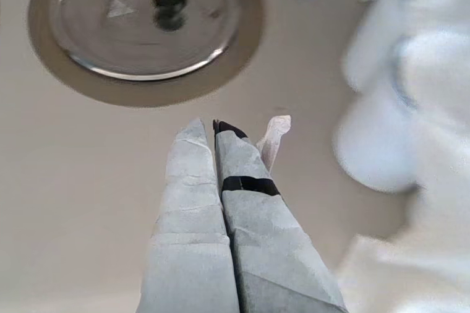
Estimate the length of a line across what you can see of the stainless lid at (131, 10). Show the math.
True size ≈ 24.8 cm
Opposite edges: (50, 10), (240, 10)
Apparent size = 240 - 50 = 190 px
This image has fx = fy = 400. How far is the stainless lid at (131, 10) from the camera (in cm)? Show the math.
Depth = focal length · true size / apparent size = 400 · 24.8 / 190 = 52.2 cm
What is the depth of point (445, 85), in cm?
30.6
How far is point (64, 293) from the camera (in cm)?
36.9
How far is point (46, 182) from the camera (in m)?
0.417
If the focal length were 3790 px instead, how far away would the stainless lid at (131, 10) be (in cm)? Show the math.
Depth = focal length · true size / apparent size = 3790 · 24.8 / 190 = 494.7 cm
